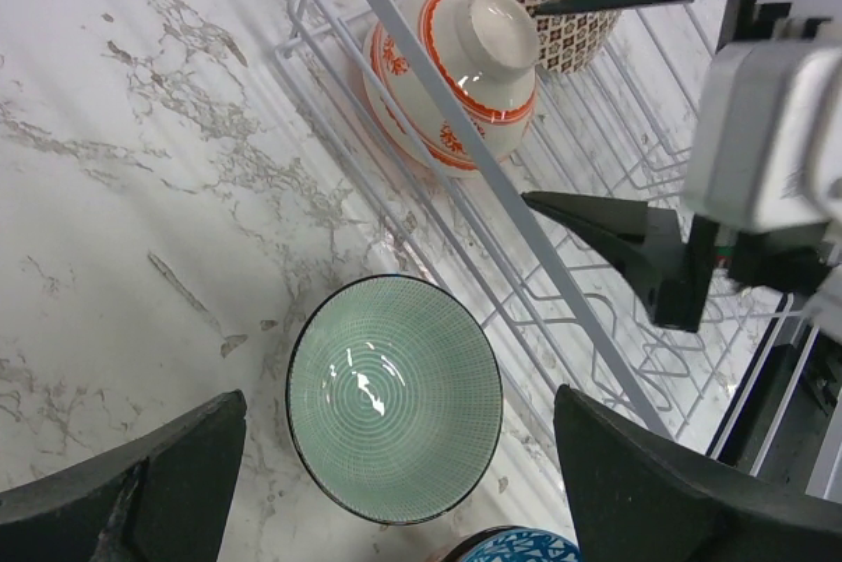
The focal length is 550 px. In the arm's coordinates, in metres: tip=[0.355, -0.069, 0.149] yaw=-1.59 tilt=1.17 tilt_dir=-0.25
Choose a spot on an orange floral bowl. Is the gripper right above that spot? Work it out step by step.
Orange floral bowl: pixel (481, 41)
Going straight down, the gripper lands at: (266, 431)
Error right in the picture ≈ 0.079 m
Error up in the picture ≈ 0.194 m
Picture right, in the arm's axes = (cos(yaw), sin(yaw)) = (cos(-1.59), sin(-1.59)) = (-0.019, -1.000)
Picture up, in the arm's axes = (-sin(yaw), cos(yaw)) = (1.000, -0.019)
Move = error right × picture right + error up × picture up = 0.079 × (-0.019, -1.000) + 0.194 × (1.000, -0.019) = (0.192, -0.083) m
New position = tip + move = (0.355, -0.069) + (0.192, -0.083) = (0.547, -0.152) m
Length of the move = √(0.192² + (-0.083)²) = 0.209 m
Lined up (within 0.02 m)? 0.209 ≥ 0.02, so no
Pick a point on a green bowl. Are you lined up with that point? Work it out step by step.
Green bowl: pixel (393, 379)
Going straight down, the gripper lands at: (266, 431)
Error right in the picture ≈ 0.066 m
Error up in the picture ≈ 0.028 m
Picture right, in the arm's axes = (cos(yaw), sin(yaw)) = (cos(-1.59), sin(-1.59)) = (-0.019, -1.000)
Picture up, in the arm's axes = (-sin(yaw), cos(yaw)) = (1.000, -0.019)
Move = error right × picture right + error up × picture up = 0.066 × (-0.019, -1.000) + 0.028 × (1.000, -0.019) = (0.027, -0.067) m
New position = tip + move = (0.355, -0.069) + (0.027, -0.067) = (0.382, -0.136) m
Length of the move = √(0.027² + (-0.067)²) = 0.072 m
Lined up (within 0.02 m)? 0.072 ≥ 0.02, so no
